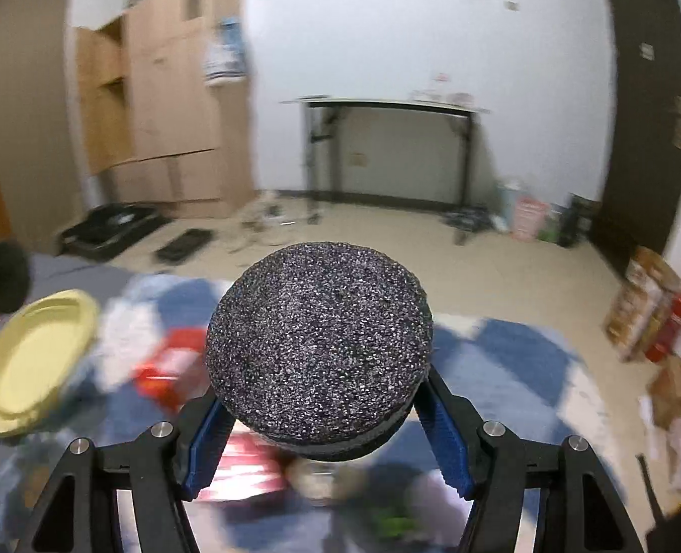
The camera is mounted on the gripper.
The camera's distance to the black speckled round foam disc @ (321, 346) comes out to 0.1 metres.
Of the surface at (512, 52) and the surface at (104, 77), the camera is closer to the surface at (512, 52).
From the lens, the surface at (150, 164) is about 1.9 metres away.
